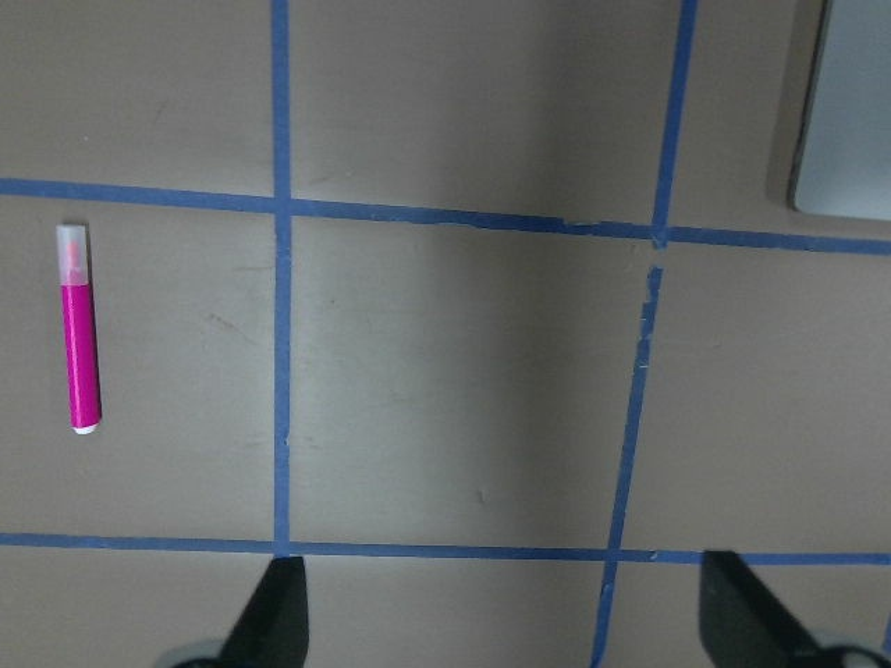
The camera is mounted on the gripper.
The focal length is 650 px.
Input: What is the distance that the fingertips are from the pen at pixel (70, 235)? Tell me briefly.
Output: Approximately 0.352 metres.
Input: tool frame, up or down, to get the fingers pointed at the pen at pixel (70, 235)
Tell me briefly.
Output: Move the gripper up.
